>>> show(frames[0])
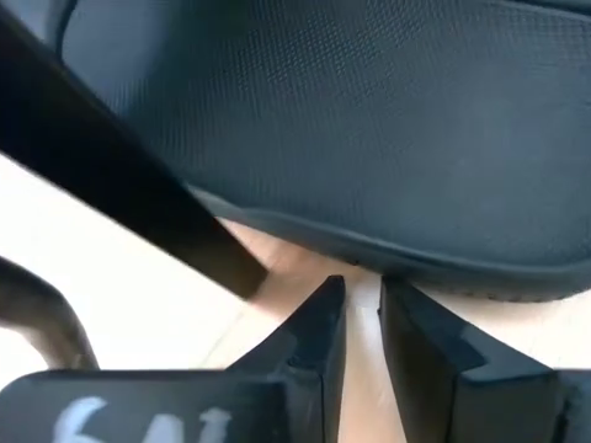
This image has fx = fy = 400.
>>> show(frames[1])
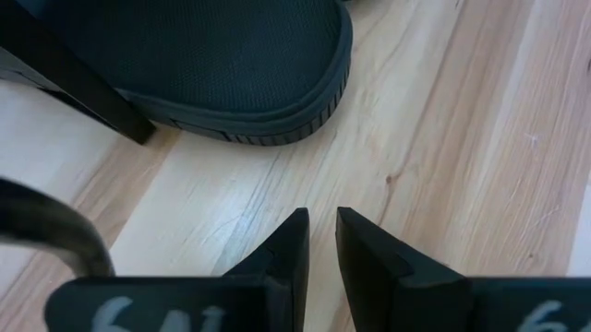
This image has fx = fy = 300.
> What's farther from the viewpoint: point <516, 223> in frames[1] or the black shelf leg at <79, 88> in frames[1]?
point <516, 223> in frames[1]
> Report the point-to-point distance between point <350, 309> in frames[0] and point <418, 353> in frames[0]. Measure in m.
0.043 m
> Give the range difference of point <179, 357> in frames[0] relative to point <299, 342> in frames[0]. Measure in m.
0.046 m
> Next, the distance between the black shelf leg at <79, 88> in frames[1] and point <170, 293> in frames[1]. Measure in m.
0.097 m
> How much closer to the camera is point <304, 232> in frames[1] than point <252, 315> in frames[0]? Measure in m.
0.031 m
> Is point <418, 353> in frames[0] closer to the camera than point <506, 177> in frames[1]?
yep
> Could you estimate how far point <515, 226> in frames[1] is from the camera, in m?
0.126 m
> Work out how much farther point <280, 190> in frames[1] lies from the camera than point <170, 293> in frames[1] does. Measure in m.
0.097 m
